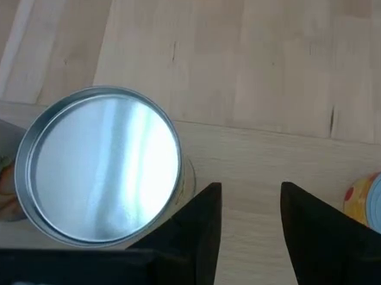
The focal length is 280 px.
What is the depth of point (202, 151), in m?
0.22
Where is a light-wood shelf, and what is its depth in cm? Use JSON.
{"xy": [247, 166], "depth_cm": 21.7}
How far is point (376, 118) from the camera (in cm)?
27.8
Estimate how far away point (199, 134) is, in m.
0.22
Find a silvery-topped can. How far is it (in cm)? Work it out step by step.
Position in the image: (101, 176)
Endpoints: (22, 206), (174, 129)
Size in the image = √((174 - 22)² + (206 - 129)²) = 170 px
True size ≈ 6.9 cm
Distance = focal length × true size / size in the image = 280 × 6.9 / 170 = 11.4 cm
